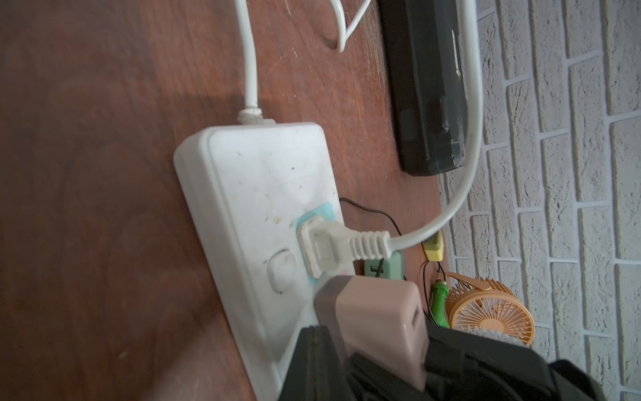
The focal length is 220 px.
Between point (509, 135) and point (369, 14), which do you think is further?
point (509, 135)

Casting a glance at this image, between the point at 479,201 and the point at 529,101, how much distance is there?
23.1cm

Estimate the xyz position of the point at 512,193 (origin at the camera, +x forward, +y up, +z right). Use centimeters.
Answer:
(54.3, 2.4, 47.6)

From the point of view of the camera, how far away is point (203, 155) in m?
0.08

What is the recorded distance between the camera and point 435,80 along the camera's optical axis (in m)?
0.29

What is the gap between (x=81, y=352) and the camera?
0.07 m

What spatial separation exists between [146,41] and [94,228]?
2.75 inches

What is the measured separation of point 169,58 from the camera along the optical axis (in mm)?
95

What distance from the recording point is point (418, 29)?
0.29m

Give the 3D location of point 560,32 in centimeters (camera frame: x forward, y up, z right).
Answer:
(44.6, 31.9, 48.5)

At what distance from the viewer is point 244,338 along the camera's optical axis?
10.4 cm

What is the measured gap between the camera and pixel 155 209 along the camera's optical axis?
8.8 cm

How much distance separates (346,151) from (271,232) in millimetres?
132

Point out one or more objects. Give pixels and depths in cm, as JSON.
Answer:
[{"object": "pink USB adapter", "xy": [378, 312], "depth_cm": 9.8}, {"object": "white plug", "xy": [326, 246], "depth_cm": 11.3}]

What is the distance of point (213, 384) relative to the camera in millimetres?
102

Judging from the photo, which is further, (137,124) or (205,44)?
(205,44)

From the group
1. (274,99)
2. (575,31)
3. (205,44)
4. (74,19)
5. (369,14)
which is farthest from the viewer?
(575,31)

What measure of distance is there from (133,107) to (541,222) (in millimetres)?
742
